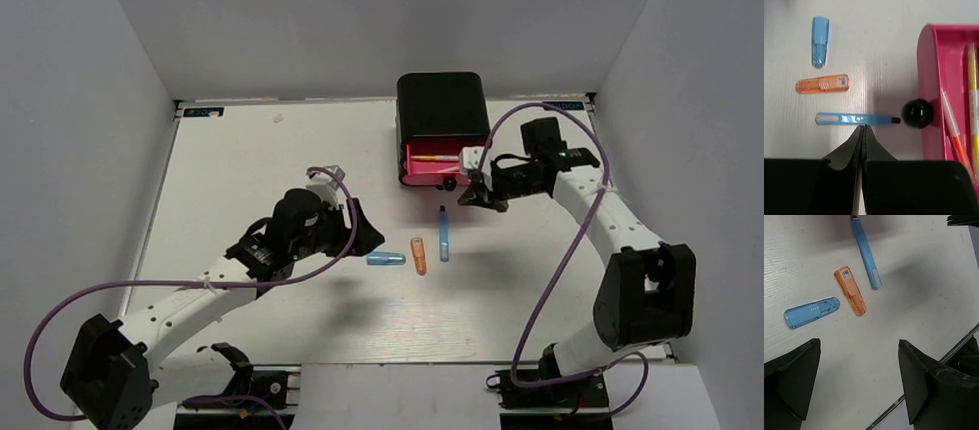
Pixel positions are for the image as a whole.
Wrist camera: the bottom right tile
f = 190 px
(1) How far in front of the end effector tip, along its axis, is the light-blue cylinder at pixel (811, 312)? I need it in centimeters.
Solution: 10.0
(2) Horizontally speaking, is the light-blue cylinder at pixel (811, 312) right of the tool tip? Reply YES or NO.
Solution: NO
